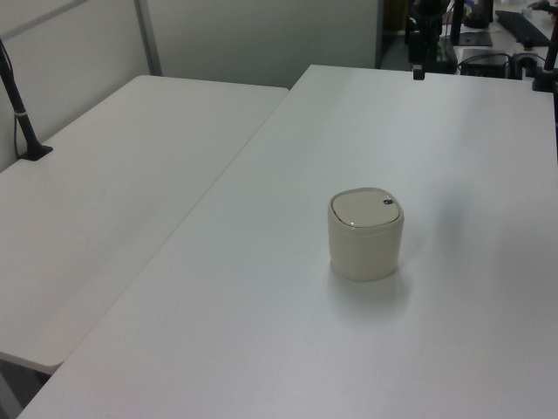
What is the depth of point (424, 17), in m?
0.989
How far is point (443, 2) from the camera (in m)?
0.979
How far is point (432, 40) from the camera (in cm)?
109.2
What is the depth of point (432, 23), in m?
1.026
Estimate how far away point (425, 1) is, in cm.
97.1
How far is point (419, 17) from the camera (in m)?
0.993
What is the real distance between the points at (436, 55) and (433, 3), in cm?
15.3
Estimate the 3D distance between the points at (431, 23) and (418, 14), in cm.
4.4
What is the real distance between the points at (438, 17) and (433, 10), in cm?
1.8
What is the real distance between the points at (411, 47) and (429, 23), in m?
0.062
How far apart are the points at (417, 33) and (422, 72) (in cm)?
8.5
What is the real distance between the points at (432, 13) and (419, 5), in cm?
2.9
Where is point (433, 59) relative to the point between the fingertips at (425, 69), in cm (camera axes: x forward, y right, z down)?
2.5, 2.5, -2.7
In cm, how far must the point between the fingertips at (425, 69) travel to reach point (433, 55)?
4.6
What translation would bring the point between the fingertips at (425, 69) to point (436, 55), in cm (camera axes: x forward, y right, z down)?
1.7, 2.8, -3.3
